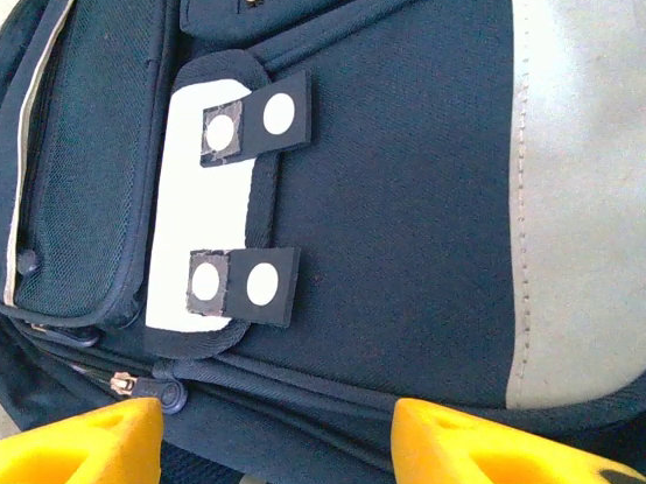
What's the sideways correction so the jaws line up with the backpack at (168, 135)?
left by 0.050 m
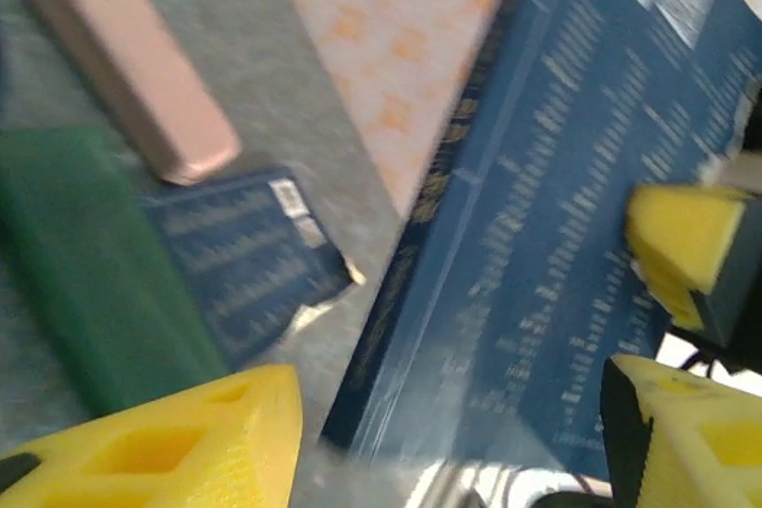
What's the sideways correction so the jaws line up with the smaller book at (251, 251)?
left by 0.154 m
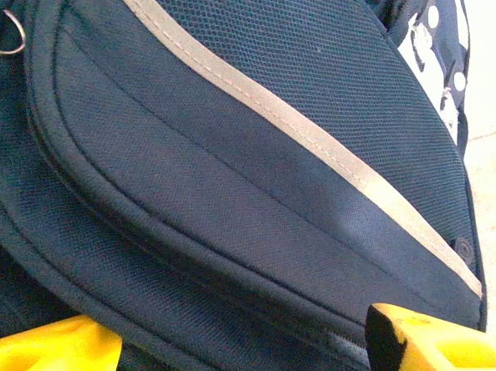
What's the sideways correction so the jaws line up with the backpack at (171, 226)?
left by 0.019 m
